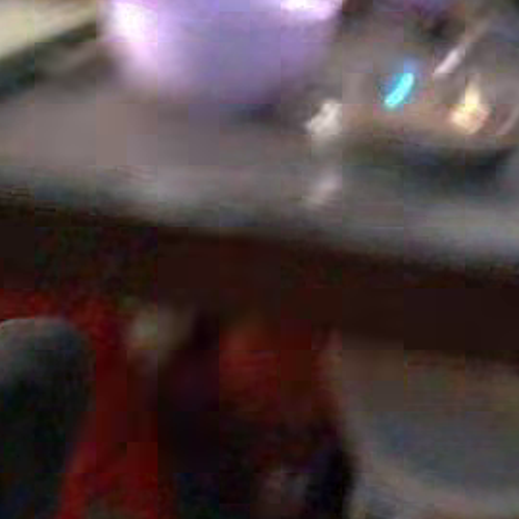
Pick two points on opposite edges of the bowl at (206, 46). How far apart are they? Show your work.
Actual size ~ 12.6 cm
Endpoints: (110, 46), (329, 46)
Size in the image = 329 - 110 = 219 px
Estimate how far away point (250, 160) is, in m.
0.398
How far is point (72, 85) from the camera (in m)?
0.470
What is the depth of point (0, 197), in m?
0.359
